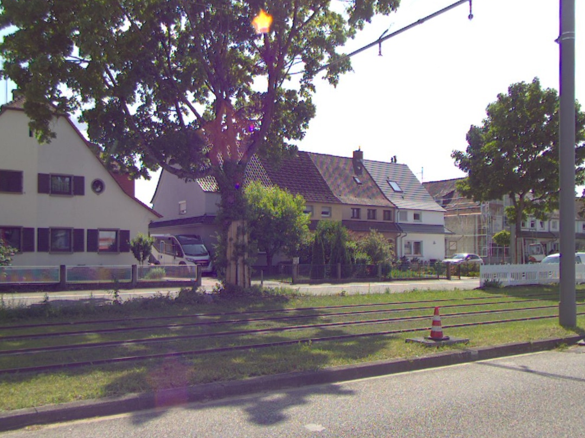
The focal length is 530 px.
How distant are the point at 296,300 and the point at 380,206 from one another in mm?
33653

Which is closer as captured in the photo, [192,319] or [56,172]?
[192,319]

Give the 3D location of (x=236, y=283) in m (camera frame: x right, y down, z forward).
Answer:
(-1.85, 2.06, 17.39)

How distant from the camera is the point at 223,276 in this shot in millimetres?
17686

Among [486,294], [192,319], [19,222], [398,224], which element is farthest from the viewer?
[398,224]

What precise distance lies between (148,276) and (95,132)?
29.9ft

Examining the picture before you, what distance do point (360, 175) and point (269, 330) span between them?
135 ft

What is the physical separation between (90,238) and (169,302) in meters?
15.8

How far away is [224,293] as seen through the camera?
16276mm

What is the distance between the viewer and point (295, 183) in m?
44.0

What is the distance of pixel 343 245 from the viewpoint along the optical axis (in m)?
31.4

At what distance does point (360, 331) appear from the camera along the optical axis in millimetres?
10134

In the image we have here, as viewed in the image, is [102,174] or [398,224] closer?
[102,174]

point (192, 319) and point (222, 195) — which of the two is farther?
point (222, 195)

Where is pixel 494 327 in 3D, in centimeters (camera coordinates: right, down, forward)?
(372, 196, 1047)

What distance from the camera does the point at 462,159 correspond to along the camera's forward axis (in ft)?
93.9

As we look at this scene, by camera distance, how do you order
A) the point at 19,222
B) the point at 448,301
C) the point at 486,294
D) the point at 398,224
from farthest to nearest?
the point at 398,224 → the point at 19,222 → the point at 486,294 → the point at 448,301

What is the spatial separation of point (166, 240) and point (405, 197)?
24891 millimetres

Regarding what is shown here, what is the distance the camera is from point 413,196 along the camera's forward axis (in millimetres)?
52384

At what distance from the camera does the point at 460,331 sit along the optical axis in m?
10.0

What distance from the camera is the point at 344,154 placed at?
51828 millimetres

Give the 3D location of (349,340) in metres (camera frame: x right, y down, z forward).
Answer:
(0.93, 1.93, 8.90)

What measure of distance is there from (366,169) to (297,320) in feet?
134
